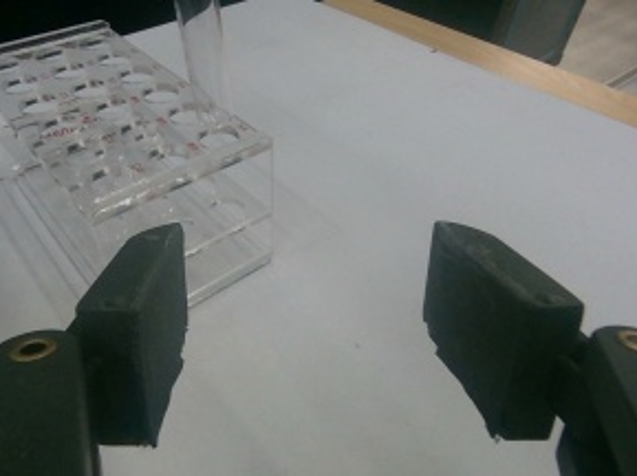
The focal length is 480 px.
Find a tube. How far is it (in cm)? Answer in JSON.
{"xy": [201, 42], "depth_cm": 17.0}
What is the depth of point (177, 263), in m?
0.098
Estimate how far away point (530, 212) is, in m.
0.272
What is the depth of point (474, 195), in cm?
28.3
